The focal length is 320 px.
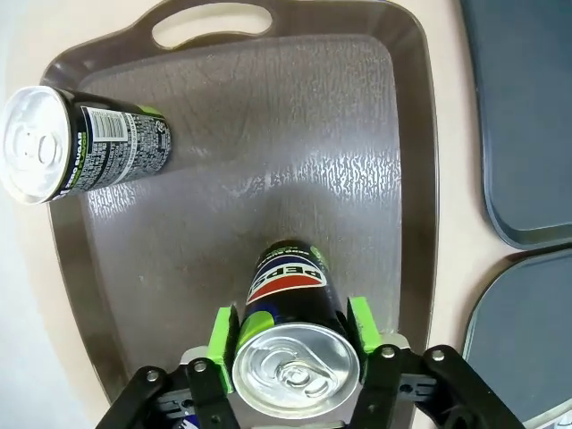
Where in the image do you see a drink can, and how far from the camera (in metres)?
[283, 285], 0.141 metres

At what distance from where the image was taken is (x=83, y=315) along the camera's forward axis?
0.760 feet

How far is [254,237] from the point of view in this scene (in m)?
0.229

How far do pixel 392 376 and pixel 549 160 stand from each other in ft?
0.822

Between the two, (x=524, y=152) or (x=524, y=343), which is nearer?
(x=524, y=152)

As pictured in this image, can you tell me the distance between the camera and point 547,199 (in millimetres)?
218

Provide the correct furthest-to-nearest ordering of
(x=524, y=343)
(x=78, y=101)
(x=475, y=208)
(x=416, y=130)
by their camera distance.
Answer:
(x=524, y=343) → (x=475, y=208) → (x=416, y=130) → (x=78, y=101)

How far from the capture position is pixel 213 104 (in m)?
0.210

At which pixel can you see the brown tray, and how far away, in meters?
(267,161), 0.218 meters

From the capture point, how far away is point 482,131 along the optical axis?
205mm

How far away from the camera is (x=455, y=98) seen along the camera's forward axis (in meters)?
0.206

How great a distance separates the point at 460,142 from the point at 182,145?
203 mm

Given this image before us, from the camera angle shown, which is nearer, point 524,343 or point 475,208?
point 475,208

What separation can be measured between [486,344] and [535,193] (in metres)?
0.145

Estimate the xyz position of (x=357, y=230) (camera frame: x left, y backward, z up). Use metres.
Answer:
(-0.051, -0.226, -0.008)

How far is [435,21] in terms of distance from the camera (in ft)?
0.636

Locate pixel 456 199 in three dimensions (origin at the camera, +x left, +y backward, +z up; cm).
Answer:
(-12.9, -22.2, 1.4)

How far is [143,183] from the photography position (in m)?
0.223

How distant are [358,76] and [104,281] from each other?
25.6 cm
